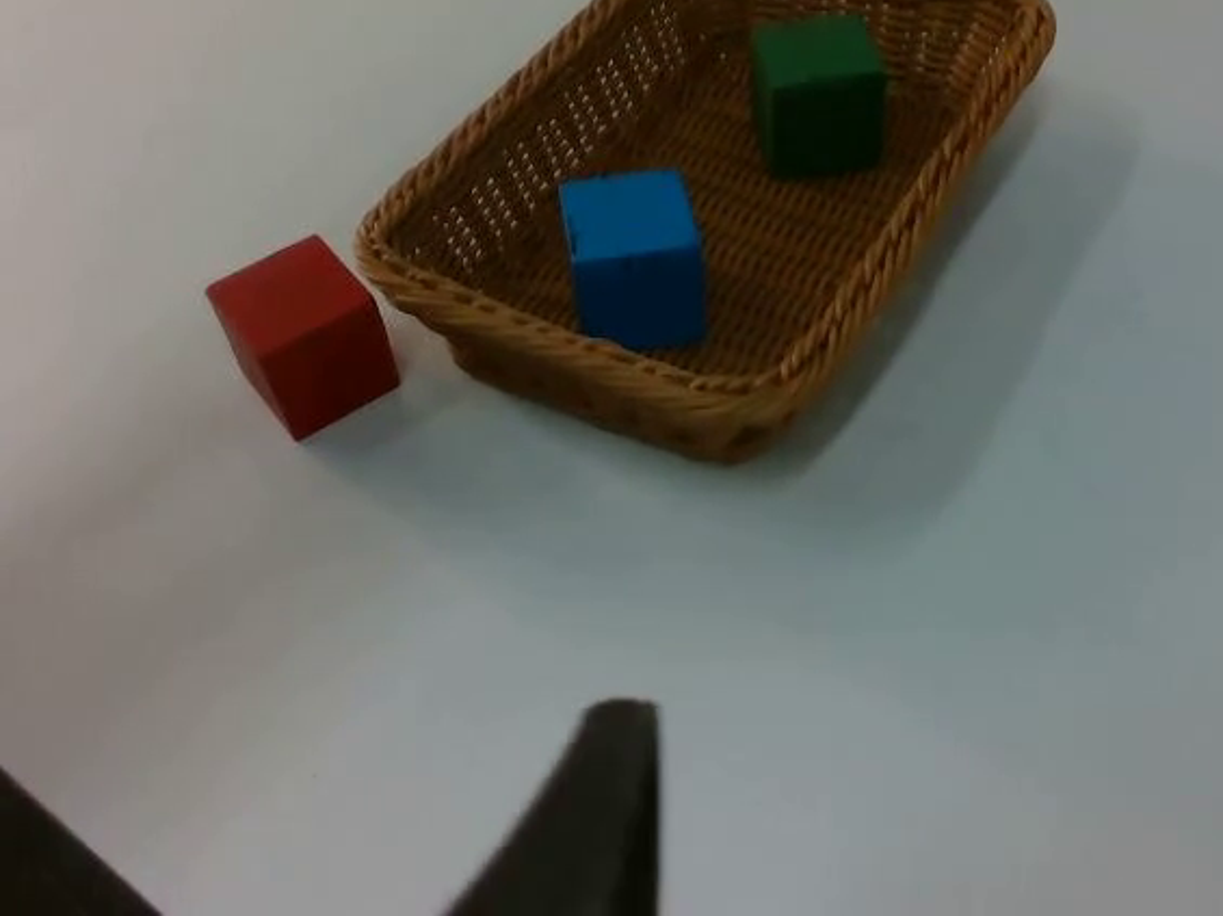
Looking at the green cube seen at 814,66, how wide is it (cm)? Just the number.
=> 5.6
What distance separates the green cube seen at 814,66 from the blue cube seen at 628,221 (cm)? Just the number.
=> 12.4
Say the depth of the green cube seen at 814,66. I need it in cm. Just the number.
=> 56.2
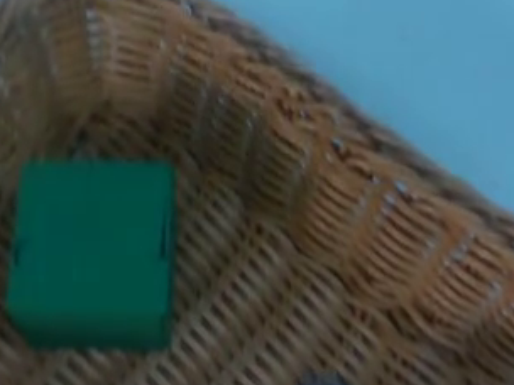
Say the depth of the green cube seen at 93,240. I need it in cm. Just the number.
=> 31.8
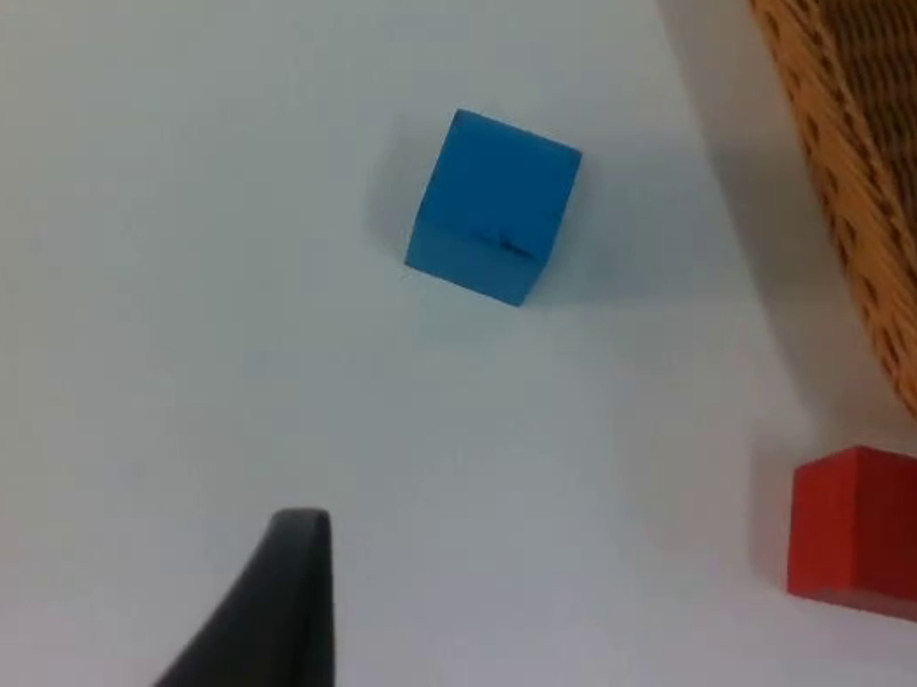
Say the depth of the blue cube seen at 498,191. I need it in cm. Just the number.
=> 38.2
